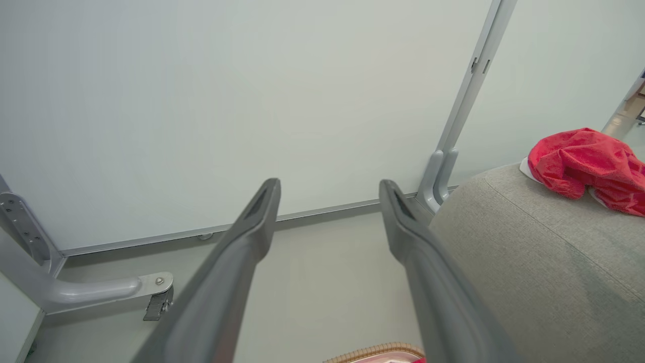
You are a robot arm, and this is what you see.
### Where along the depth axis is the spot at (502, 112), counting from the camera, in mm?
752 millimetres

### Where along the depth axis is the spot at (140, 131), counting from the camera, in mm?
423 millimetres

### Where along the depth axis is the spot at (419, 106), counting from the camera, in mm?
625 millimetres

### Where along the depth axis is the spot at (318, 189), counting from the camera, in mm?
654 millimetres

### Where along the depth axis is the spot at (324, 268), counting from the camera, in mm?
625 millimetres

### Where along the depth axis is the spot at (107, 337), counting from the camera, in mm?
440 millimetres

